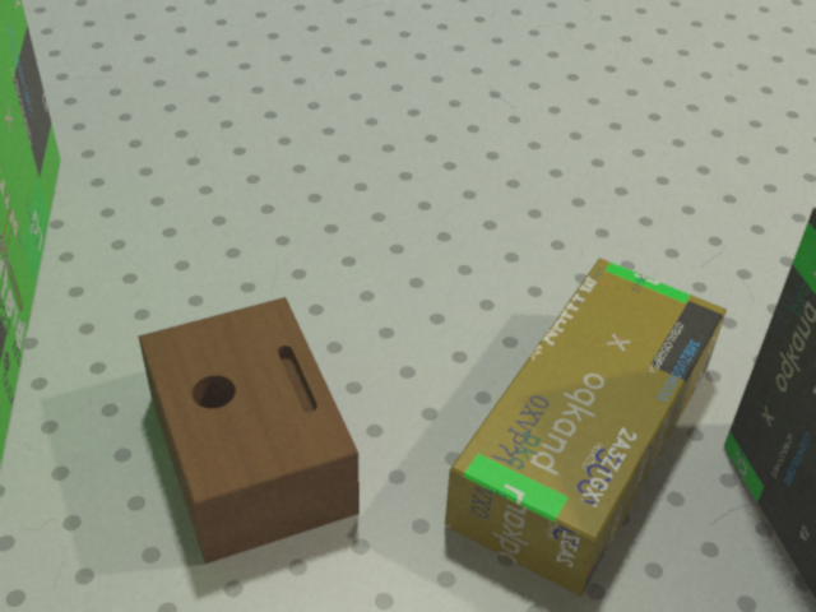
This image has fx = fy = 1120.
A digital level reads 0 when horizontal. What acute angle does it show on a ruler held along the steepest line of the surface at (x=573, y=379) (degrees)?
0°
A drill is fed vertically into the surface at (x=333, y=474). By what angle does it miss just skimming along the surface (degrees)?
0°
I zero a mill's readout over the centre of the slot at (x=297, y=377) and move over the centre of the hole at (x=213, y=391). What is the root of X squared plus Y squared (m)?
0.025 m
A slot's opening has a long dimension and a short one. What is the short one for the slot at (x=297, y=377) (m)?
0.005 m
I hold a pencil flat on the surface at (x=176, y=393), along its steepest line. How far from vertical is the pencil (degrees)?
90°
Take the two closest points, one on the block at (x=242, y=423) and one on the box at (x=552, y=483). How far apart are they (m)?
0.026 m
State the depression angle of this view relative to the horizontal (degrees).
46°
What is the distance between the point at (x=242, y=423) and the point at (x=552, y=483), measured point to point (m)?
0.090 m
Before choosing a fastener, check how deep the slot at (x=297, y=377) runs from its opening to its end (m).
0.005 m
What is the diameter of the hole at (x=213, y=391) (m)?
0.013 m
